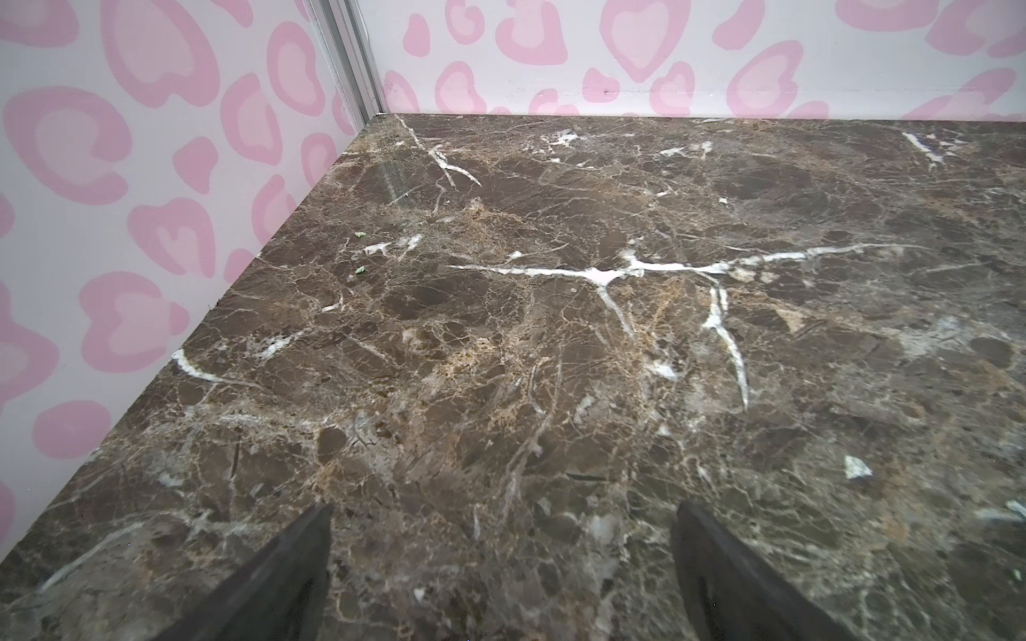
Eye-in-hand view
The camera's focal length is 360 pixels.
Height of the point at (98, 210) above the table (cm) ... 6.5
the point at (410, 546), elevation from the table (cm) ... 0.0
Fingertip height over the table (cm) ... 6.5
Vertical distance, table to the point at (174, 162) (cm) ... 6.2
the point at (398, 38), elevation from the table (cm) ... 6.5
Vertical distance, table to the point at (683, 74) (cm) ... 2.9
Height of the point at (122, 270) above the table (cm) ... 3.5
